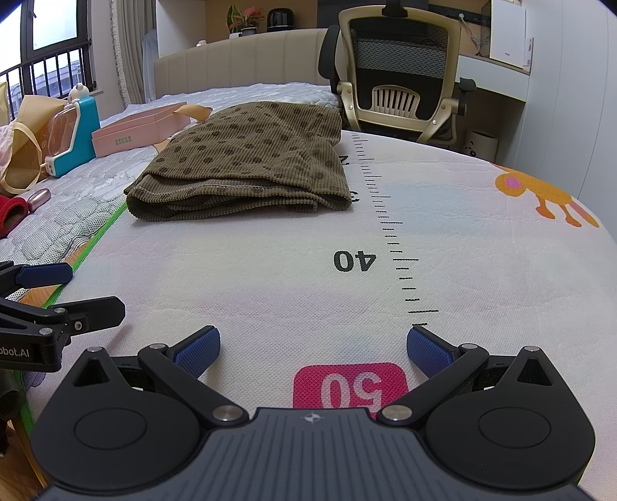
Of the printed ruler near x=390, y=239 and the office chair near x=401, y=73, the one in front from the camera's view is the printed ruler.
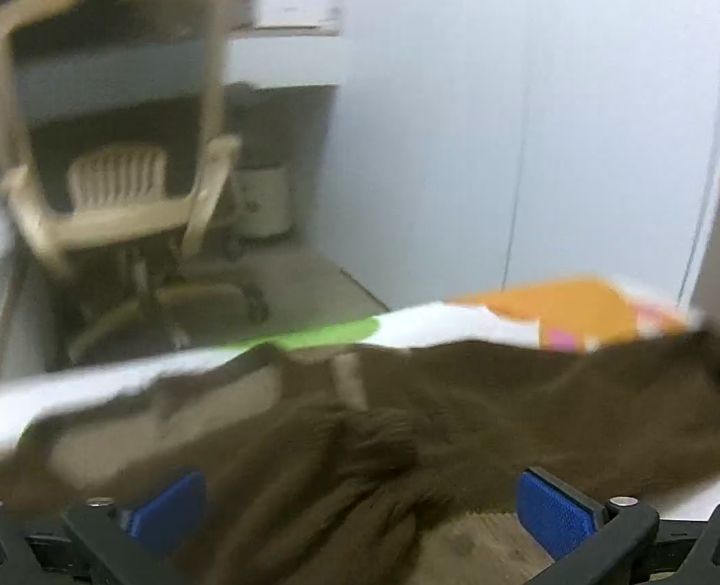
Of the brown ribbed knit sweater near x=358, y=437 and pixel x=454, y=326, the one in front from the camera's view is the brown ribbed knit sweater near x=358, y=437.
